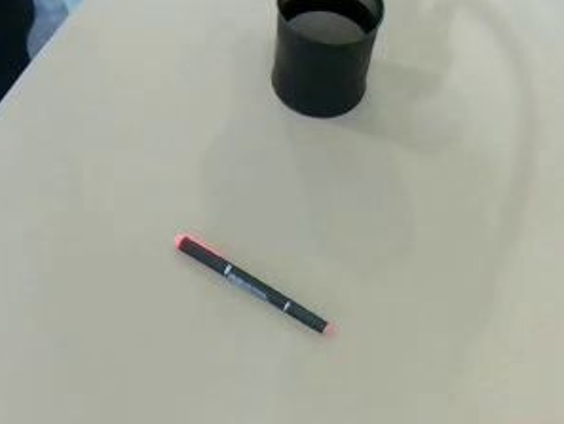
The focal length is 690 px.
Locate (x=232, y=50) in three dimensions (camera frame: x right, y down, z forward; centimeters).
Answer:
(-4.2, -14.7, 61.4)

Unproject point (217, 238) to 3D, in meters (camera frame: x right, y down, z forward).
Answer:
(-0.050, 0.020, 0.535)

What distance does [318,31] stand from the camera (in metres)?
0.563

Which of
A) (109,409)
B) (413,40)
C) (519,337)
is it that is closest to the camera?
(109,409)

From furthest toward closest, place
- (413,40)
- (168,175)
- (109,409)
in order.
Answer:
(413,40) → (168,175) → (109,409)

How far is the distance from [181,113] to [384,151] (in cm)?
17.5

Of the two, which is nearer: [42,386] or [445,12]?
[42,386]

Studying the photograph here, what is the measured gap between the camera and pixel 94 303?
1.663 ft

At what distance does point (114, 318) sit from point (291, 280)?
13.7 centimetres

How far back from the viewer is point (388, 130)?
58.5cm

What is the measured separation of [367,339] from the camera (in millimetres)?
506

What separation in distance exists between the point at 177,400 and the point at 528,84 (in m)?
0.423

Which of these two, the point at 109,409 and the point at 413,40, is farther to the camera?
the point at 413,40

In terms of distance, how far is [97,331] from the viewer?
49.7 centimetres

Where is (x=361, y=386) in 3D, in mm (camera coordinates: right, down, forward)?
(60, 126, 490)

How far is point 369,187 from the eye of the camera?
22.05 inches

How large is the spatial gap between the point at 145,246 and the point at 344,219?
158mm

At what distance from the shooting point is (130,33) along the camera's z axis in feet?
2.033

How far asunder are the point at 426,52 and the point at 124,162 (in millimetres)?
293

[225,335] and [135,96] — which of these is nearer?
[225,335]

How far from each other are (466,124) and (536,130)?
0.223 feet

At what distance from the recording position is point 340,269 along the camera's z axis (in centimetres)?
52.9

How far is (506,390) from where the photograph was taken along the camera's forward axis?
494 millimetres
